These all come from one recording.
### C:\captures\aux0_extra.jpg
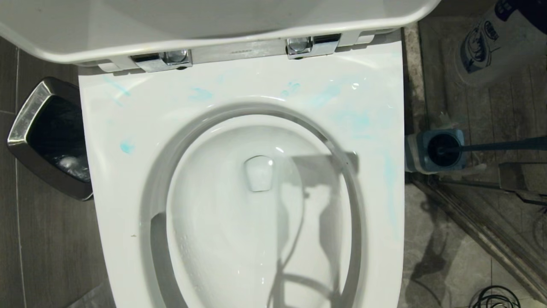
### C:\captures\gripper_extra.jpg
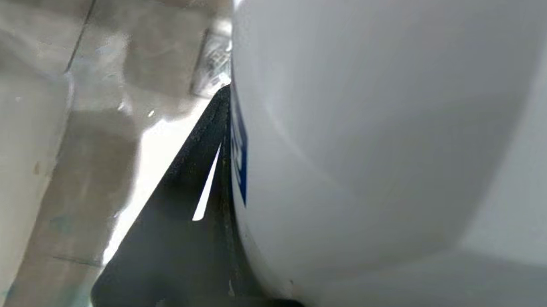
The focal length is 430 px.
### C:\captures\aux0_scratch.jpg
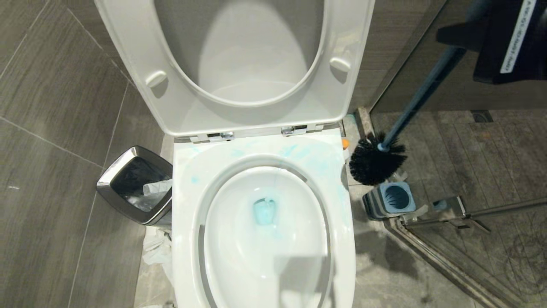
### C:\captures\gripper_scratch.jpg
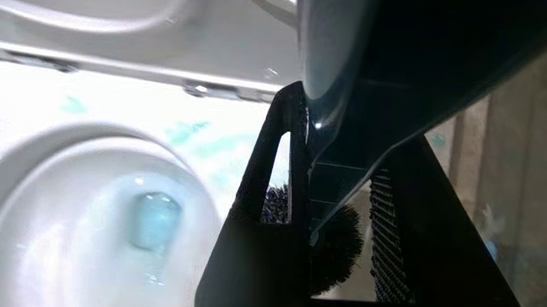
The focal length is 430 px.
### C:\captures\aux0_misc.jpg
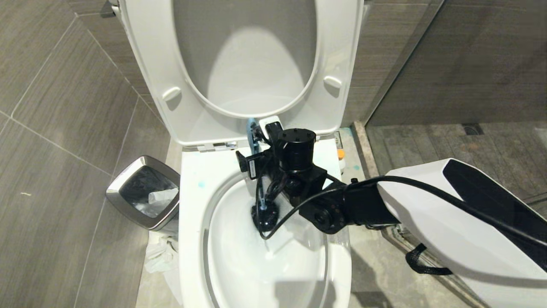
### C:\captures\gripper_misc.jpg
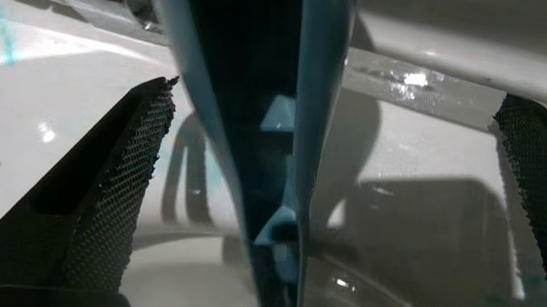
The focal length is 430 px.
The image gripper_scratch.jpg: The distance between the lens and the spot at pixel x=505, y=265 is 767 mm.
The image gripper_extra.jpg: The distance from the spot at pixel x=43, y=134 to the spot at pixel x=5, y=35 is 144 mm.
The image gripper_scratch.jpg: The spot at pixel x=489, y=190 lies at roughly 798 mm from the camera.
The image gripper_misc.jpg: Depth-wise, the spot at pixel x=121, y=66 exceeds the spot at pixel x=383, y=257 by 35 mm.
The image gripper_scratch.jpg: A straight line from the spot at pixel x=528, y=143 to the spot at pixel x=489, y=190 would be 130 mm long.
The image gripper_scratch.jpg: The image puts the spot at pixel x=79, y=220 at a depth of 555 mm.
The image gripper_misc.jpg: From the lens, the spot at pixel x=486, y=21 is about 86 mm away.
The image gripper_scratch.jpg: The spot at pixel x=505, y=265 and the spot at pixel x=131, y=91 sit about 703 mm from each other.
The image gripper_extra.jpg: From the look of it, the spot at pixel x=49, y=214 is 551 mm from the camera.
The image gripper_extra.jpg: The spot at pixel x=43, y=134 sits 550 mm from the camera.
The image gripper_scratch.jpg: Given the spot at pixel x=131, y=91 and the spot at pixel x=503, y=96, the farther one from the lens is the spot at pixel x=503, y=96.
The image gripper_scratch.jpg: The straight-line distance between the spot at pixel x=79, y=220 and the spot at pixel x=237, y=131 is 254 mm.
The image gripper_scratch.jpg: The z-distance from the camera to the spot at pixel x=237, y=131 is 449 mm.
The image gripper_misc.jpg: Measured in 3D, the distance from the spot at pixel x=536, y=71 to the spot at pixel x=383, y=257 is 69 mm.
